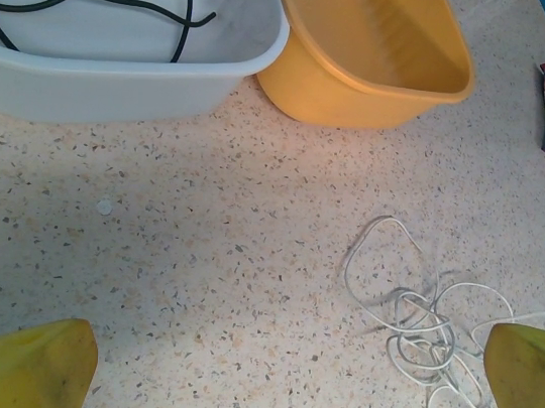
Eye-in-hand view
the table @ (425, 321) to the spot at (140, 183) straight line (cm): 20.4
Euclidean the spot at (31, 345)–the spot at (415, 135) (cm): 31.4
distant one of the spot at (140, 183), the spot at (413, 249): spot at (413, 249)
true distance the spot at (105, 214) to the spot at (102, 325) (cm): 5.2
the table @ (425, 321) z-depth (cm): 26.5
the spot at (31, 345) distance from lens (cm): 7.8
